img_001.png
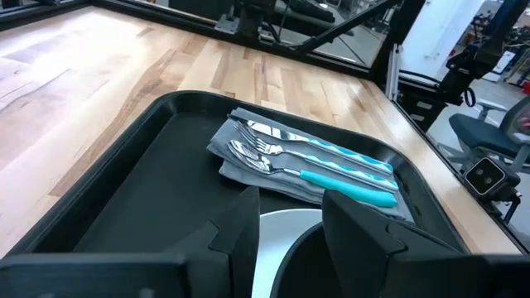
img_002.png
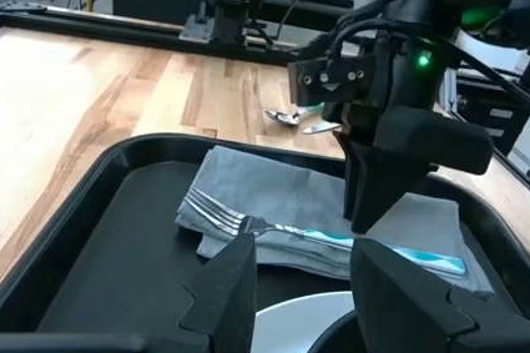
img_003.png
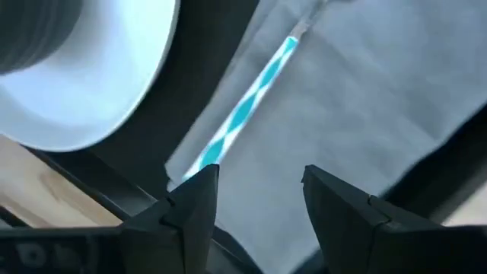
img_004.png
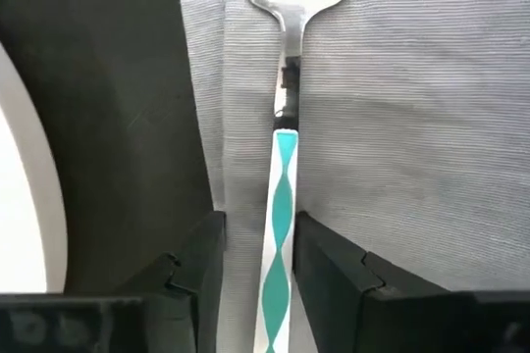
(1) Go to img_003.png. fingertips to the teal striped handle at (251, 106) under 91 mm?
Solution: Yes
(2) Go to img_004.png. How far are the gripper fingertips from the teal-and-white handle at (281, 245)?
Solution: 14 mm
